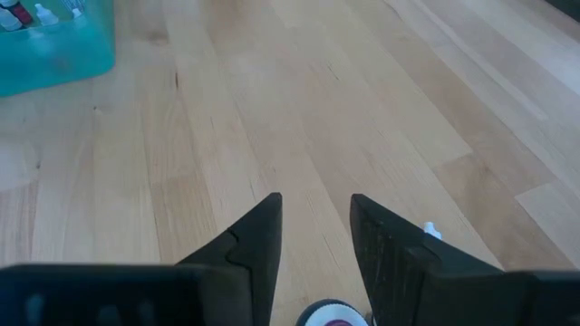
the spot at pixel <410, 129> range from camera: 28.2 cm
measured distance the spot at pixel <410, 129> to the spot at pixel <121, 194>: 26.8 cm
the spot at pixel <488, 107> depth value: 29.4 cm
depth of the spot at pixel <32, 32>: 27.5 cm
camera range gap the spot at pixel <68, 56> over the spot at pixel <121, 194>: 5.3 cm
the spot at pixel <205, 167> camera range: 26.4 cm
